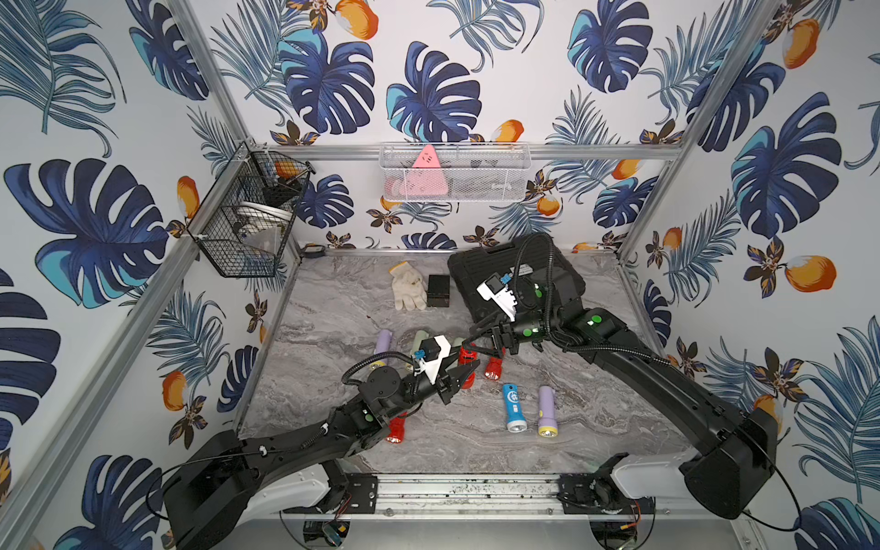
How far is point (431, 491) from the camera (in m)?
0.772
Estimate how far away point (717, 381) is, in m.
0.837
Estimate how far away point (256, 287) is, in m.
1.027
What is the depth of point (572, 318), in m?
0.590
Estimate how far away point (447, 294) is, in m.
1.068
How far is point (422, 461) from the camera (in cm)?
81.3
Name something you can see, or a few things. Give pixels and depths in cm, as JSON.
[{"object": "black wire basket", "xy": [241, 226], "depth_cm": 86.2}, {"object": "white work glove", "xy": [409, 289], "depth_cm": 112.4}, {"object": "pink triangle object", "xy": [426, 174], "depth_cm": 93.8}, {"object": "purple flashlight", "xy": [547, 426], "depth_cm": 82.5}, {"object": "small black box", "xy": [438, 285], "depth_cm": 109.9}, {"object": "aluminium base rail", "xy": [397, 495], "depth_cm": 77.4}]
